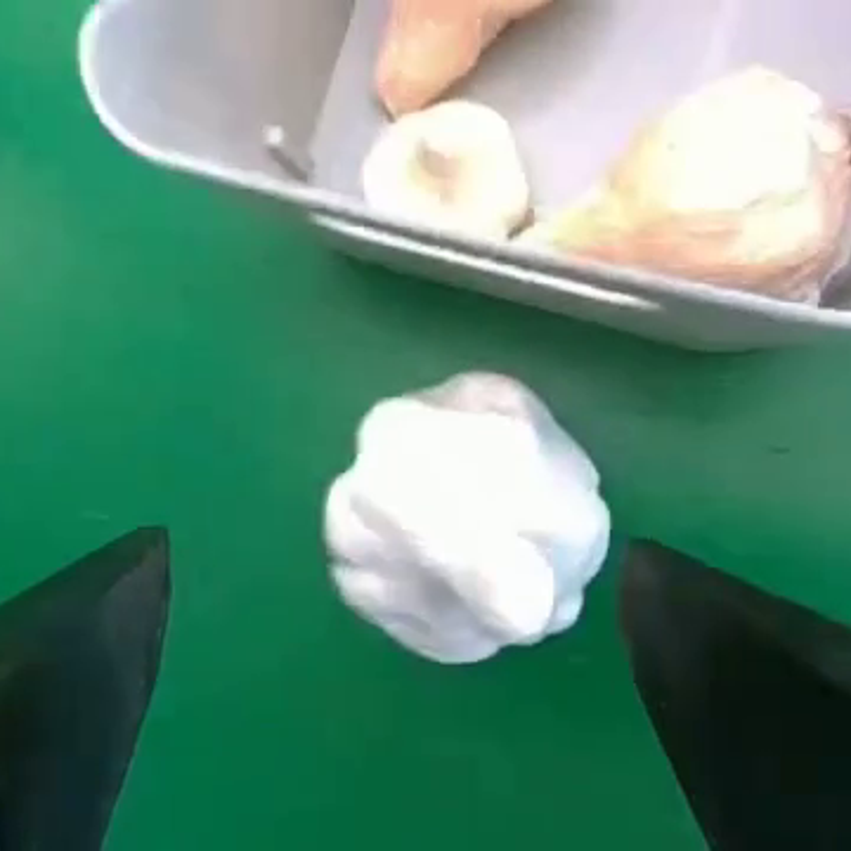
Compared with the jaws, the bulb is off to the right.
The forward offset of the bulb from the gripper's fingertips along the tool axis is 0.03 m.
